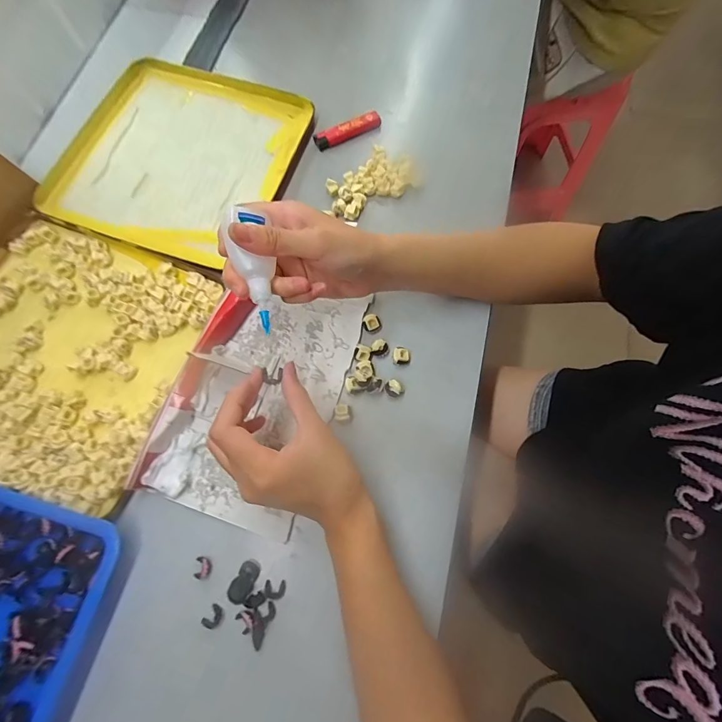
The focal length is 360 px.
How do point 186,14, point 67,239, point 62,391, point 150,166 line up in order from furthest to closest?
1. point 186,14
2. point 150,166
3. point 67,239
4. point 62,391

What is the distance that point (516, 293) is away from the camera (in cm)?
33.7

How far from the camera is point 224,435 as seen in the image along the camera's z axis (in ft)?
0.718

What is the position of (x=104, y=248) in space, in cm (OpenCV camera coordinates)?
(-25.9, -11.4, 36.4)

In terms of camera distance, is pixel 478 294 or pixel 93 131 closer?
pixel 478 294

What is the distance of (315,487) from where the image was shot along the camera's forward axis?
0.773 feet

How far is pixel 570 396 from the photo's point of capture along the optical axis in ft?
1.872

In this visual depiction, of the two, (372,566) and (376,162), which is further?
(376,162)

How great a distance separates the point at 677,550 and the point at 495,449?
23.8cm

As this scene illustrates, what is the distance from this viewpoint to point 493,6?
51.5 centimetres

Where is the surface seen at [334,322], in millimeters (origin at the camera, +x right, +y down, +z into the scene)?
(-26, -37, 346)

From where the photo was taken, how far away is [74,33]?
1.394 ft

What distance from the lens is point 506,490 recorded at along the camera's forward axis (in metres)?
0.434

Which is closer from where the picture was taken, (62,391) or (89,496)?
(89,496)

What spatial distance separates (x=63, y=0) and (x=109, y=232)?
29.0 cm

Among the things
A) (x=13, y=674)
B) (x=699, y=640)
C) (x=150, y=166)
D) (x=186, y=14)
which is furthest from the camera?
(x=186, y=14)

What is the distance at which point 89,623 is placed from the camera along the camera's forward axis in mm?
275

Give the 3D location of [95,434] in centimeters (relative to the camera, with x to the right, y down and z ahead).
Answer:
(-23.4, 6.5, 31.7)

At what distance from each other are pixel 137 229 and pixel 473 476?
472 millimetres

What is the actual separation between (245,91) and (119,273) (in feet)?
0.875

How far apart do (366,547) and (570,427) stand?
18.35 inches

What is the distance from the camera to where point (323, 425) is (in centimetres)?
26.1

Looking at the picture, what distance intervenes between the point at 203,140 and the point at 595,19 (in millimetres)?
732
